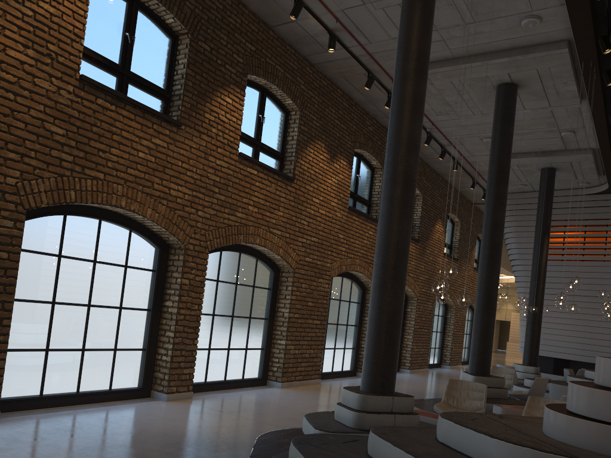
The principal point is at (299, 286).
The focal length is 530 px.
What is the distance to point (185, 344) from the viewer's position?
7700 mm

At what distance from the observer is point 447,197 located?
1707cm

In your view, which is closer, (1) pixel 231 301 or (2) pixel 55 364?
(2) pixel 55 364

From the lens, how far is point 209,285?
857 centimetres

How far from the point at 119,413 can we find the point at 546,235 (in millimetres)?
11876

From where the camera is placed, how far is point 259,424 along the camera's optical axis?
21.9 ft

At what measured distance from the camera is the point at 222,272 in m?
8.80

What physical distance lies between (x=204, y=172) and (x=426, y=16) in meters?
3.66

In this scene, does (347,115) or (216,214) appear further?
(347,115)

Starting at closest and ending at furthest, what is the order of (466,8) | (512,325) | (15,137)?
(15,137) → (466,8) → (512,325)

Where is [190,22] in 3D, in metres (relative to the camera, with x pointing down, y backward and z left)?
(-3.66, -7.31, 1.52)

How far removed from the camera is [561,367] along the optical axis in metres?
16.9

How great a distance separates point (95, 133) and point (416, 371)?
12093mm

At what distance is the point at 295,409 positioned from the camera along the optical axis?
26.0 ft

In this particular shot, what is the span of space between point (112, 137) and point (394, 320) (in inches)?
158

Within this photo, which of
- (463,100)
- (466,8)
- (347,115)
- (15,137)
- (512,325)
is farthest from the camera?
(512,325)

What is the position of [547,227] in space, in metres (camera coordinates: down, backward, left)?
(-1.55, -13.92, -6.56)

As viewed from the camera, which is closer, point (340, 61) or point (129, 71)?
point (129, 71)

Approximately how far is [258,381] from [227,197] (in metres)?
3.54

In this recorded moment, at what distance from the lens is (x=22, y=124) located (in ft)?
18.0

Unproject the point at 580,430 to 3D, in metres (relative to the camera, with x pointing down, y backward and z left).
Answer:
(0.83, -3.01, -1.61)

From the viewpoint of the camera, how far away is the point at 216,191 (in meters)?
7.99

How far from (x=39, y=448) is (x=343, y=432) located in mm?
2831
